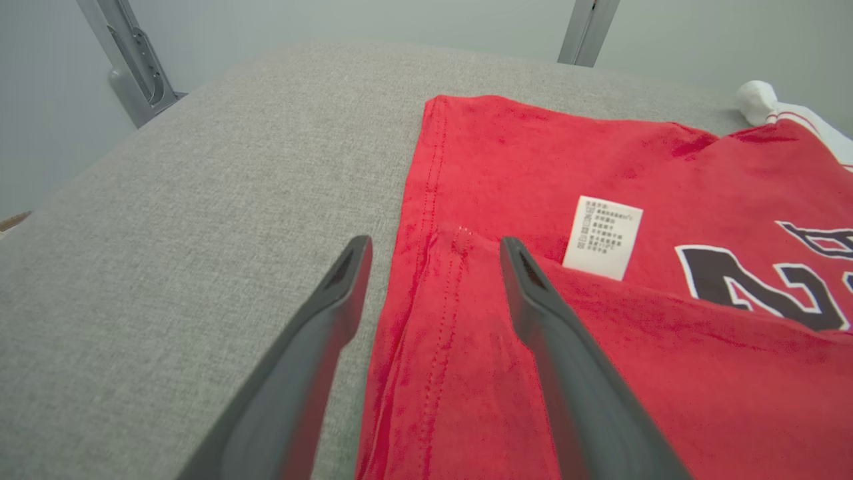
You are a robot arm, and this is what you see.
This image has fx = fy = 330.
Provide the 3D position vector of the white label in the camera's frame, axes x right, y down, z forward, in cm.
(7.7, 0.0, 13.9)
